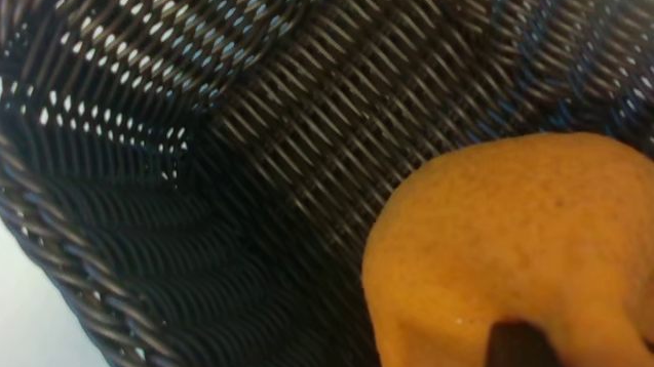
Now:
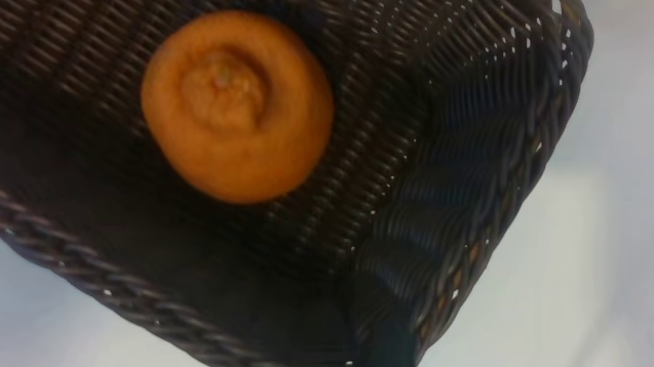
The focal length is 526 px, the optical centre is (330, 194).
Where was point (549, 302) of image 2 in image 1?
out of view
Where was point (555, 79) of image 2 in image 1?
out of view
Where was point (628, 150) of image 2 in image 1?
out of view
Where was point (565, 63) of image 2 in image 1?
out of view
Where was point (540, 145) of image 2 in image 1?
out of view
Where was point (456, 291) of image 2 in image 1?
out of view
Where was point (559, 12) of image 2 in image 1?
out of view
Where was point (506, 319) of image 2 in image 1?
out of view
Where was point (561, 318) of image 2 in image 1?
out of view
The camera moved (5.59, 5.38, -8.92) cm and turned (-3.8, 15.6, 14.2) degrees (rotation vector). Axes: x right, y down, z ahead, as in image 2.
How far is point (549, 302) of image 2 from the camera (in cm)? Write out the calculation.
In image 1: out of view, so can't triangulate
Estimated depth ≈ 30.9 cm
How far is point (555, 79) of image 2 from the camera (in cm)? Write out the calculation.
In image 1: out of view, so can't triangulate
Estimated depth ≈ 20.2 cm
